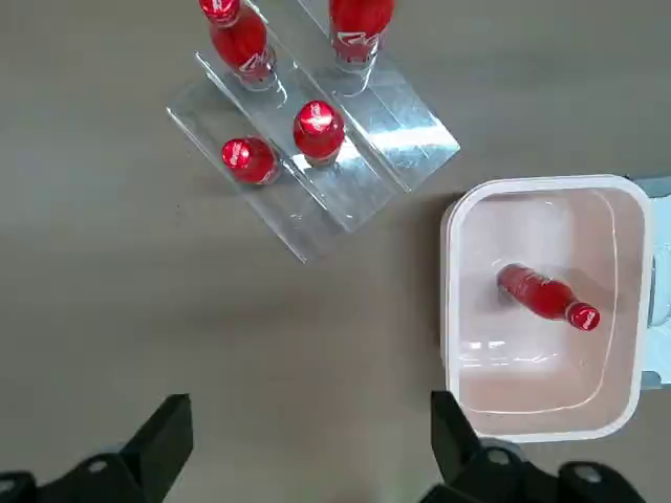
depth of the spot at pixel (193, 389)
[millimetres] Answer: 647
does the spot at pixel (177, 28) sit closer to the lens than the spot at pixel (399, 406) does
Answer yes or no. Answer: Yes
I want to know how far the spot at pixel (432, 46) is from the camera. [millimetres] Answer: 562
